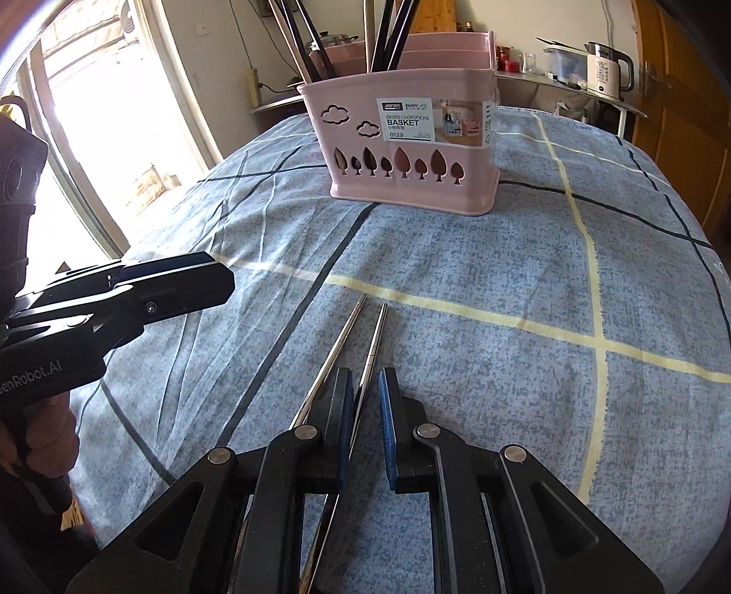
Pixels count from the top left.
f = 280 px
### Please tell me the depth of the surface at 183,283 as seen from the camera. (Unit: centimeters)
9.4 centimeters

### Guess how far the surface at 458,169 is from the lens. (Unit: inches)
6.7 inches

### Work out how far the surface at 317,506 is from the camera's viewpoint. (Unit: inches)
3.7 inches

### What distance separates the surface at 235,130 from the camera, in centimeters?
109.5 centimeters

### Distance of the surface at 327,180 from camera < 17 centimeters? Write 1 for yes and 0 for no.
0

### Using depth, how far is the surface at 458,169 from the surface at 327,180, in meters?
0.140 meters

